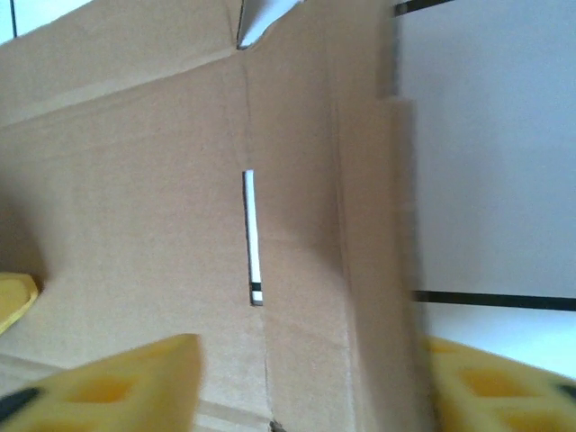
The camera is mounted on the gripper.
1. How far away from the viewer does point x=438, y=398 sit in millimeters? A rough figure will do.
About 63 millimetres
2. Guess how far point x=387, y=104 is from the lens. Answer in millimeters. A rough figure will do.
About 120 millimetres
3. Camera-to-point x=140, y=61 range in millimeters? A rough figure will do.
About 177 millimetres
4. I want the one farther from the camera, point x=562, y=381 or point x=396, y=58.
Point x=396, y=58
